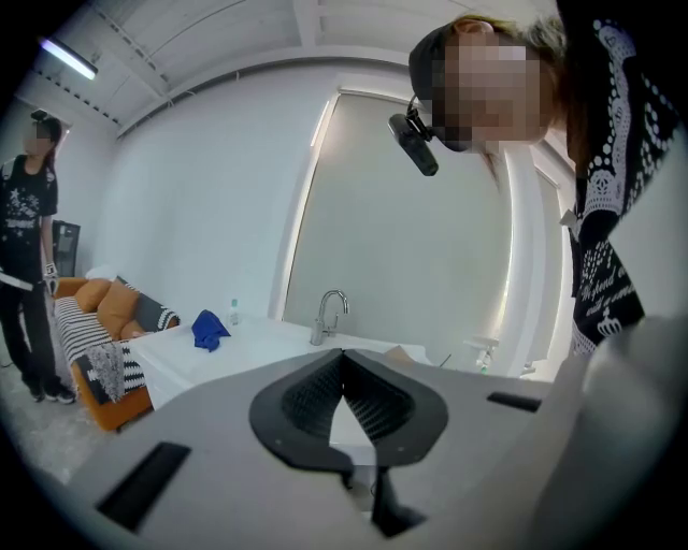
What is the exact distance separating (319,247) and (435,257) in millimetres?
710

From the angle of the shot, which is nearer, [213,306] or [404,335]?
[213,306]

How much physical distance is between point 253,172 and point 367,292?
0.952m

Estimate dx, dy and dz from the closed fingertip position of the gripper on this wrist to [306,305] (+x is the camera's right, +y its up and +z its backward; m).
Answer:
(-0.205, -0.146, -0.801)

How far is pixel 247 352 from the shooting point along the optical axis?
496 mm

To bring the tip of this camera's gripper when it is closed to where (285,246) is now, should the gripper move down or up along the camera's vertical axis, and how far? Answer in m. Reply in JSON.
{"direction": "up", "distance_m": 0.182}

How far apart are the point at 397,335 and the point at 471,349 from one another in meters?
0.628

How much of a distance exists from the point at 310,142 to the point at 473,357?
1.174 metres

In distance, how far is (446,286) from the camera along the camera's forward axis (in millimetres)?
916

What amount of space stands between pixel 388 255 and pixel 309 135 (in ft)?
2.783

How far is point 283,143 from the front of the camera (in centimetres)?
77.3

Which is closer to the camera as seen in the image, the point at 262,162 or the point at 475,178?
the point at 262,162

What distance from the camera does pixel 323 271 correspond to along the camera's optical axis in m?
0.916

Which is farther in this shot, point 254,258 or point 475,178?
point 475,178

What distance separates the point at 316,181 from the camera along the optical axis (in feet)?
3.062

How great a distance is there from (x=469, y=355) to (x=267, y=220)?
3.079 ft

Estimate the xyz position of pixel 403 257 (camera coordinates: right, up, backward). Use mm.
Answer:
(368, 82, -915)

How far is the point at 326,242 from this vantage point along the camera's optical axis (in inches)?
36.23

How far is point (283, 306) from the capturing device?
0.903 metres

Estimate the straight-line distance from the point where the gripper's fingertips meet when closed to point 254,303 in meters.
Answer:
0.774

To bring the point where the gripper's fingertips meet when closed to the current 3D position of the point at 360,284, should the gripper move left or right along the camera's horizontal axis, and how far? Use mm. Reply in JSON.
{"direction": "right", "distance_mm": 103}

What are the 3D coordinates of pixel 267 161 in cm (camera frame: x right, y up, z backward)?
(-41.9, 62.3, -76.9)

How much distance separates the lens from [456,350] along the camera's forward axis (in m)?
0.914

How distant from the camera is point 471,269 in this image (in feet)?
3.012

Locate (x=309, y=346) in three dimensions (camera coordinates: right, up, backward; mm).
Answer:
(-135, -319, -642)
